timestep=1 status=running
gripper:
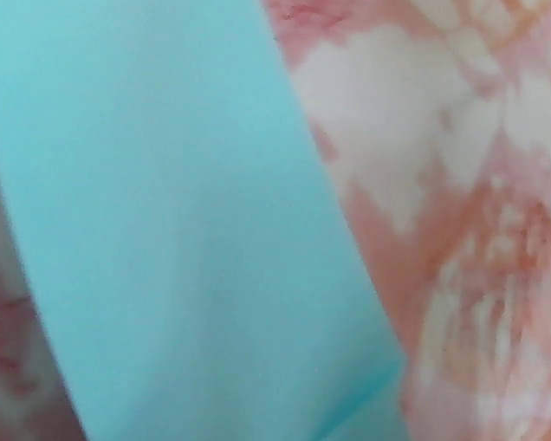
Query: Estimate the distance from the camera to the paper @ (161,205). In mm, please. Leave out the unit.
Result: 91
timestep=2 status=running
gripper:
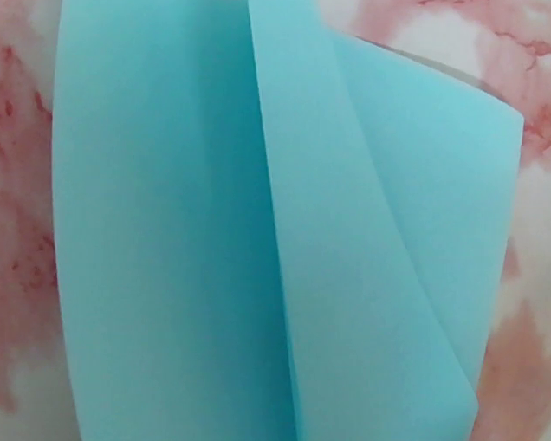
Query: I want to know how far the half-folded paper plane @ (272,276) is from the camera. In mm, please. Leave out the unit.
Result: 86
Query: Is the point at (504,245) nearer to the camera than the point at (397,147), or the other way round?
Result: point at (397,147)
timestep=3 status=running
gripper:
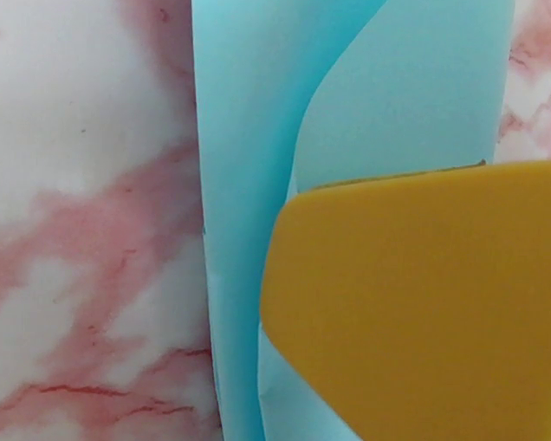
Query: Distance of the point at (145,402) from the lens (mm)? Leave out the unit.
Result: 73
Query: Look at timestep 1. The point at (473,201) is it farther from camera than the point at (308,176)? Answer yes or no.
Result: Yes
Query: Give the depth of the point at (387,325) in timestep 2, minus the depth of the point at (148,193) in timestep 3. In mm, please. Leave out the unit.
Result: 27
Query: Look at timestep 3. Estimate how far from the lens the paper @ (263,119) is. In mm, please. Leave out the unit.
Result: 73
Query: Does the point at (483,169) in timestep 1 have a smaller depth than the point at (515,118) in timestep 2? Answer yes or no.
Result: No
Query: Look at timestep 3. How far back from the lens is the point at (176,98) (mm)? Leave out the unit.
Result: 73
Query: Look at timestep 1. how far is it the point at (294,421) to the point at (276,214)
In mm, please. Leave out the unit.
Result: 41
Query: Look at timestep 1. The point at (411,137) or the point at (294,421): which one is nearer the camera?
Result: point at (294,421)
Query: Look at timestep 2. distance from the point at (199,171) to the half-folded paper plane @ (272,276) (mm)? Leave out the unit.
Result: 19
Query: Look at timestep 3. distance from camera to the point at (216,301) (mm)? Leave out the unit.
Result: 78
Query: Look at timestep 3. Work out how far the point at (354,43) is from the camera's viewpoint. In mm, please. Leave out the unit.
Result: 79
